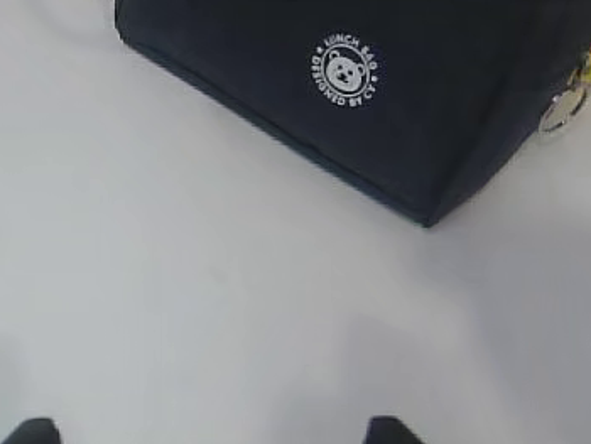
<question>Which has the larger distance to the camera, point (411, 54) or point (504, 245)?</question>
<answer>point (504, 245)</answer>
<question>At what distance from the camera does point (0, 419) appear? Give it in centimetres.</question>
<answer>30.1</answer>
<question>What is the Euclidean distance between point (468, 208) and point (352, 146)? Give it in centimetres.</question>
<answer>6.7</answer>
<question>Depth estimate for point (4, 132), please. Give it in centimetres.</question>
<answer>39.0</answer>
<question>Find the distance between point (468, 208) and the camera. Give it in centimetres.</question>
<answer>41.0</answer>
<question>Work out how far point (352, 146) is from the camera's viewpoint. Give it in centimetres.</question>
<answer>38.9</answer>
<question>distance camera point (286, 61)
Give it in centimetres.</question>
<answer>38.0</answer>
